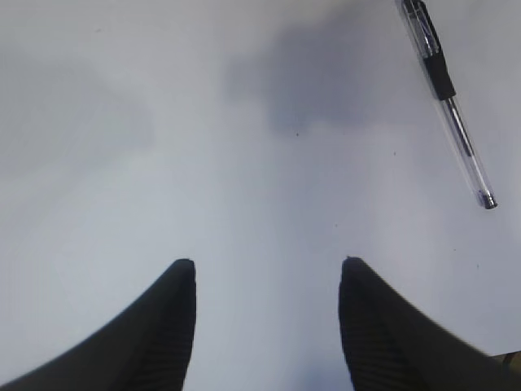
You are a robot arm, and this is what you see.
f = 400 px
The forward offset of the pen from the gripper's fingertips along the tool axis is 6.8 inches.
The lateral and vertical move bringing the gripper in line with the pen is 3.8 inches right and 2.9 inches up.
